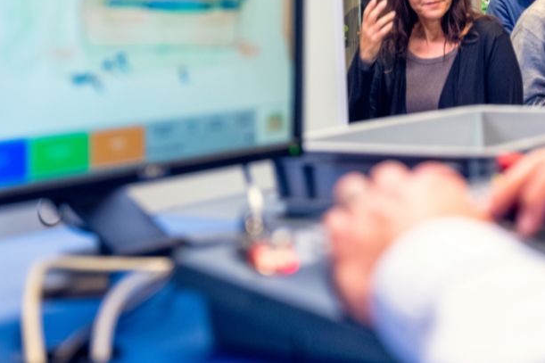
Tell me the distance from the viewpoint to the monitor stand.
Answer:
Looks like 2.14 m.
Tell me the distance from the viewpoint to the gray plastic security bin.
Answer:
Looks like 2.41 m.
